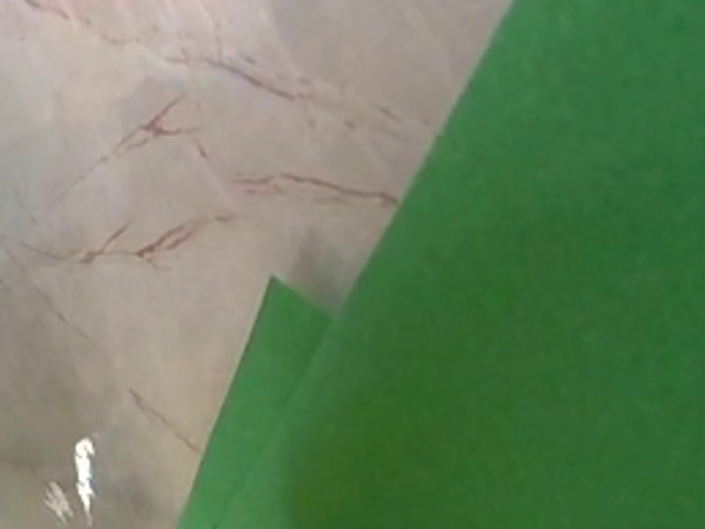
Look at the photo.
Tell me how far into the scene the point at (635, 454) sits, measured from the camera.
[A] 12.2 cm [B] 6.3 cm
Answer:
[B] 6.3 cm
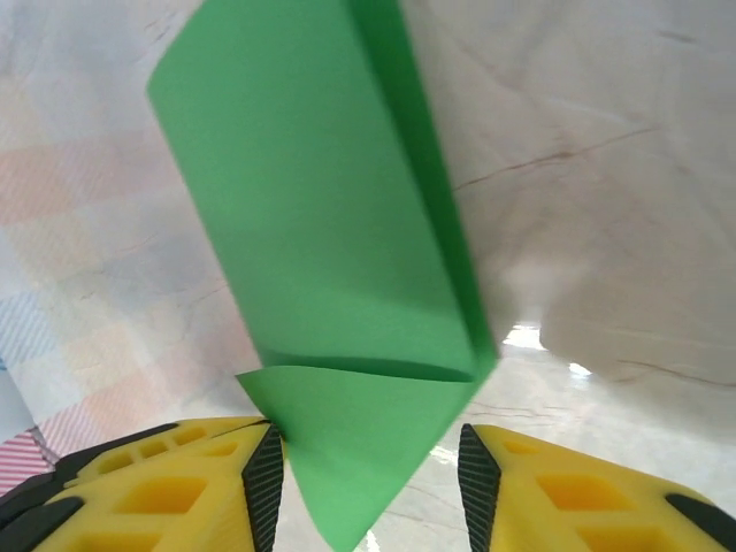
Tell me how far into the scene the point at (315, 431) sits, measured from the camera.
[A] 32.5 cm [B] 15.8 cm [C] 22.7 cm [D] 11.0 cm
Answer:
[B] 15.8 cm
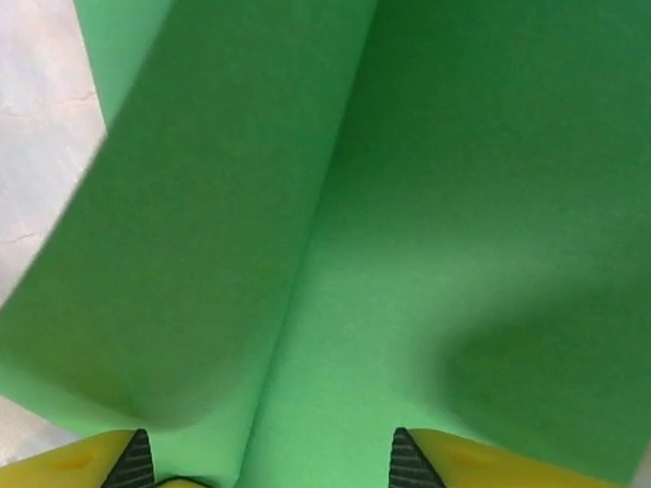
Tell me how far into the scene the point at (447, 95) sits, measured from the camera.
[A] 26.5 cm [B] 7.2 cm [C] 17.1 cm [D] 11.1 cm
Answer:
[B] 7.2 cm
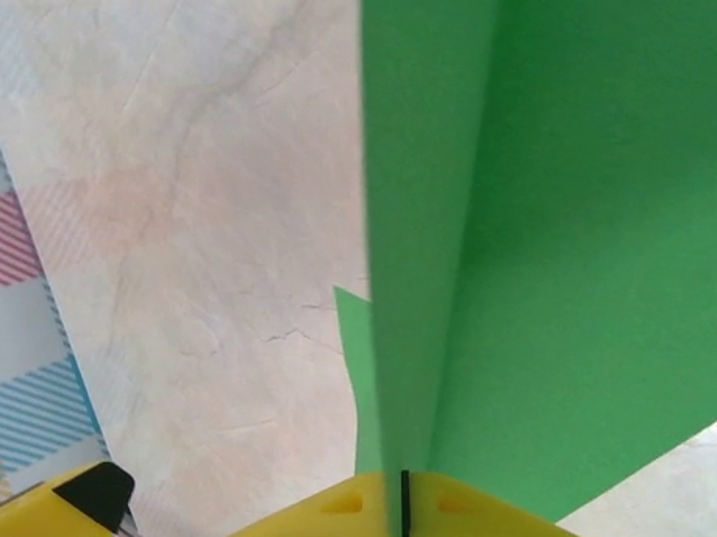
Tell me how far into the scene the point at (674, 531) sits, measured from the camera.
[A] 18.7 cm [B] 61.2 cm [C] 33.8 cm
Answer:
[A] 18.7 cm
